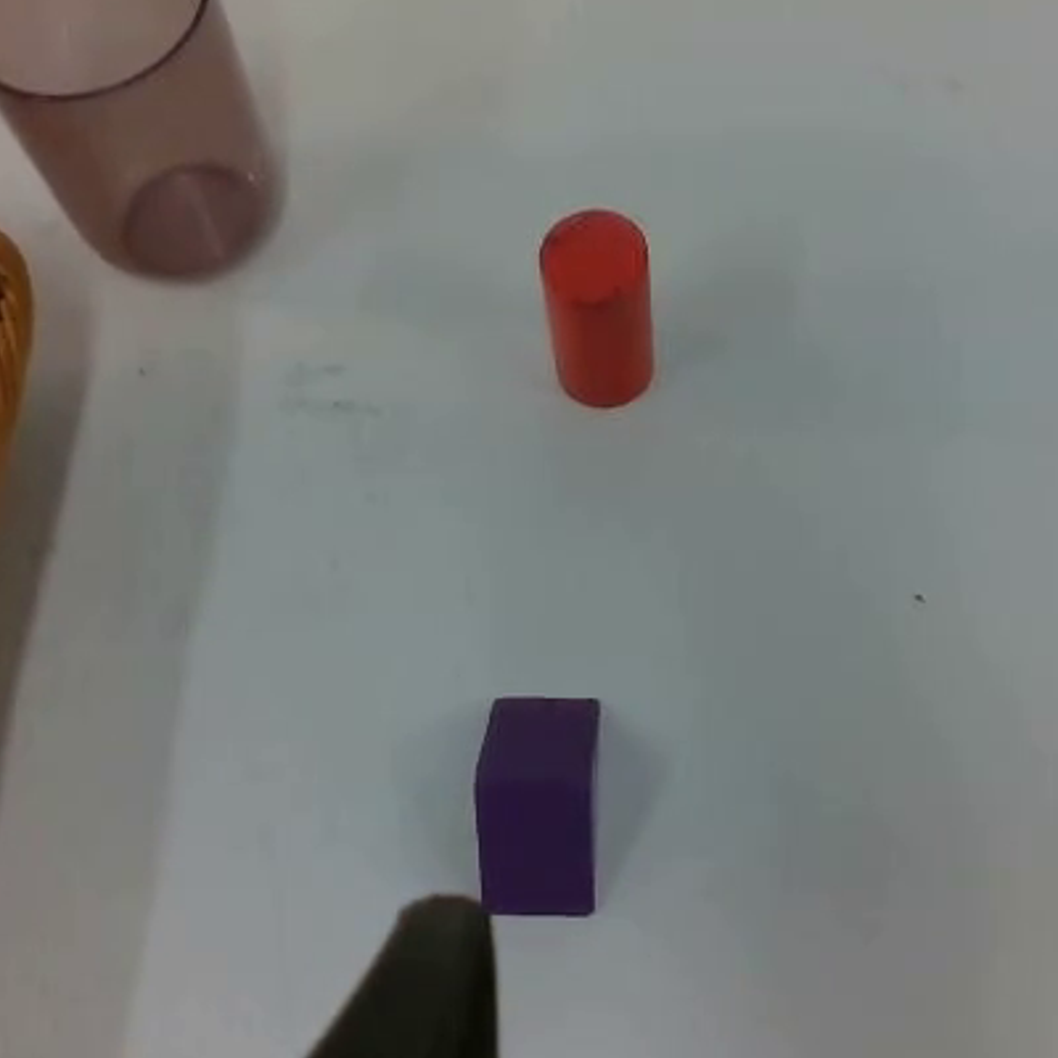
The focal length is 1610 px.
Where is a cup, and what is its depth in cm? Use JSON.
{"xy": [85, 19], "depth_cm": 46.7}
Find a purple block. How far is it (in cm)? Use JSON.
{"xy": [540, 739], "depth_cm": 41.3}
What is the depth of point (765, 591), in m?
0.45
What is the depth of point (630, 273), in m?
0.43
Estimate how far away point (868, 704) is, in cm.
43.5
